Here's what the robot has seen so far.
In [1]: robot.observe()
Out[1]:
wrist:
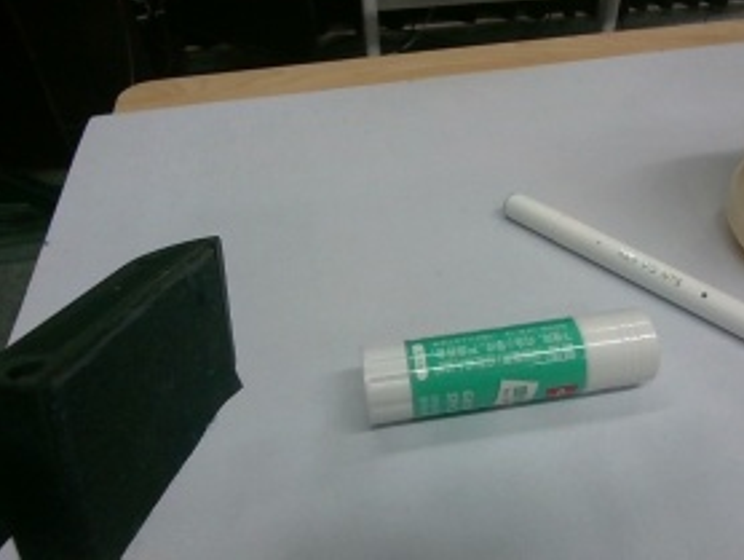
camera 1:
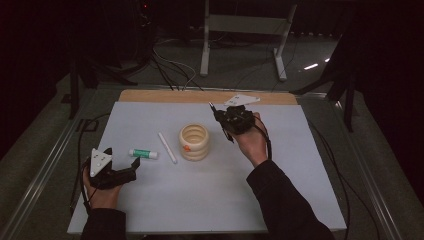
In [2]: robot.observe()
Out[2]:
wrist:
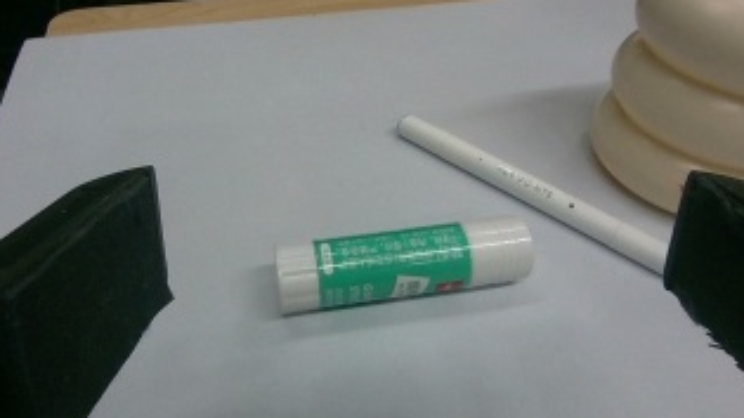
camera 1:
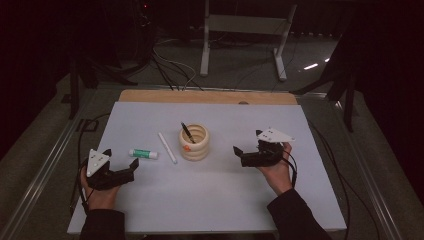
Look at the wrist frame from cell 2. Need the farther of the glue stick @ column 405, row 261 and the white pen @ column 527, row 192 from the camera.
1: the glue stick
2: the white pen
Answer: 2: the white pen
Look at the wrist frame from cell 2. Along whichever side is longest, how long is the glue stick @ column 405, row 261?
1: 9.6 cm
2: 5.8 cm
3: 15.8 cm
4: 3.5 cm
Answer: 1: 9.6 cm
